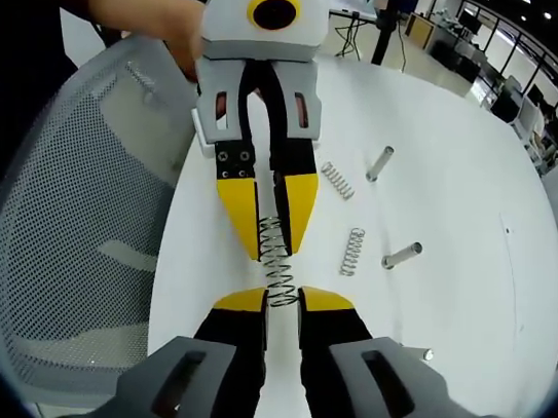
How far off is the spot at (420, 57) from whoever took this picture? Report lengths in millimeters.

2756 millimeters.

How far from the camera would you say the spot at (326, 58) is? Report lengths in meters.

It's roughly 0.447 meters from the lens.

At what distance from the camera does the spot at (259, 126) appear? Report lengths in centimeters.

Approximately 30.1 centimeters.

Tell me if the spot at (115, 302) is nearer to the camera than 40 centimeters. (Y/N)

Y

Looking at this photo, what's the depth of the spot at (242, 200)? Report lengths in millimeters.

I'd say 121 millimeters.

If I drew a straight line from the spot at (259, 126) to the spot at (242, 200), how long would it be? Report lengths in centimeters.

The distance is about 21.3 centimeters.

